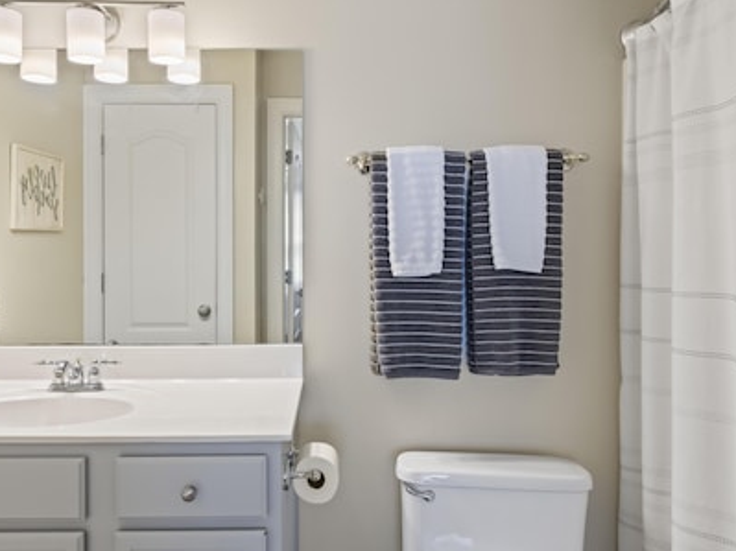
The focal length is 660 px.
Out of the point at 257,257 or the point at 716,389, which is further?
the point at 257,257

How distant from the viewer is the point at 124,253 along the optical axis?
191cm

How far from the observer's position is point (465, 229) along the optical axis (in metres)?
1.88

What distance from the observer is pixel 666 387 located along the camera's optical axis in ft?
5.67

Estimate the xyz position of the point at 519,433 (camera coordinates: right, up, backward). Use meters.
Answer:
(0.44, -0.47, -2.01)

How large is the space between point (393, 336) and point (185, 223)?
0.69 m

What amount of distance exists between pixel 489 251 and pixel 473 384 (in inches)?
16.3

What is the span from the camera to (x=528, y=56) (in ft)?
6.46

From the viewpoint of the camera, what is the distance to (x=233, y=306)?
1.94 meters

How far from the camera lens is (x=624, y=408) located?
1.95 meters

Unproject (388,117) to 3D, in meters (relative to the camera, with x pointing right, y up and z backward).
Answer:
(0.06, 0.47, -1.95)

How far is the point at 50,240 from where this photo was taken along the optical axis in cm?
190

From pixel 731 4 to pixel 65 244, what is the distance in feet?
5.80

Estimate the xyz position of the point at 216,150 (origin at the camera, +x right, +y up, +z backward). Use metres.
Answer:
(-0.44, 0.37, -1.92)

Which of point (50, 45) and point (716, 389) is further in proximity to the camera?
point (50, 45)

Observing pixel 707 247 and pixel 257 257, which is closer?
pixel 707 247

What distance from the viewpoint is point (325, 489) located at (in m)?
1.56

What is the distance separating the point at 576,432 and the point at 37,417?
1.52 m

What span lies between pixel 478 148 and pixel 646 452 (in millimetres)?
943

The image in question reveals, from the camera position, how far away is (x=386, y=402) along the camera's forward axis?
1990 millimetres

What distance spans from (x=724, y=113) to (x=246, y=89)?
1226 mm
